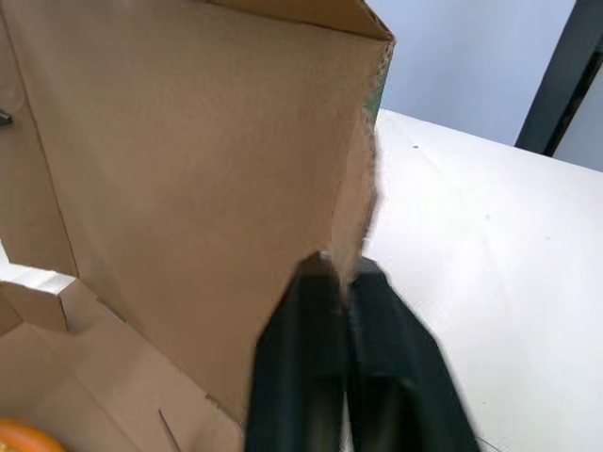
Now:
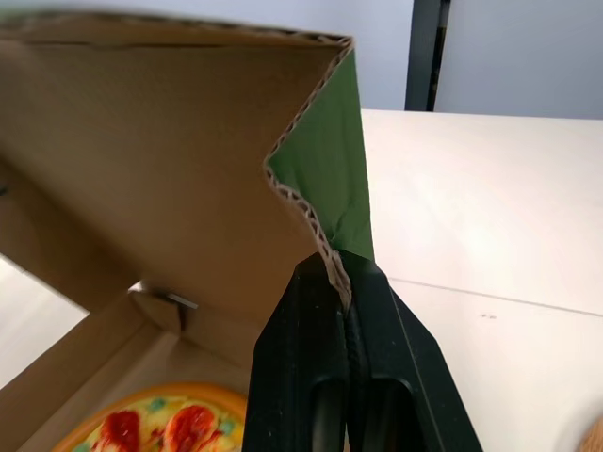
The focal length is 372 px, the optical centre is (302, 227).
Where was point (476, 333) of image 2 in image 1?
out of view
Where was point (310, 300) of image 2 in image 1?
on the gripper
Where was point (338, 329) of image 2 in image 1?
on the gripper
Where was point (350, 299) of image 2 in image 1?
on the gripper
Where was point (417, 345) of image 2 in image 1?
on the gripper
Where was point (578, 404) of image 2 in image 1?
out of view
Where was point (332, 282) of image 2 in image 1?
on the gripper
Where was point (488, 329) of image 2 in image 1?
out of view
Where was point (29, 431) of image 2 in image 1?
out of view
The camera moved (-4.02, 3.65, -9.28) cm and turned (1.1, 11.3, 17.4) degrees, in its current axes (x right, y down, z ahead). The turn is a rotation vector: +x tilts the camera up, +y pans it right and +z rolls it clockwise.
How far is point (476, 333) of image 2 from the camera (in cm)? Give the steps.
In image 1: out of view, so can't triangulate
Depth by eye ≈ 28.6 cm
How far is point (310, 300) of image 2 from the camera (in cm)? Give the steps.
In image 1: it moves with the camera, so can't triangulate
Depth by eye ≈ 6.8 cm
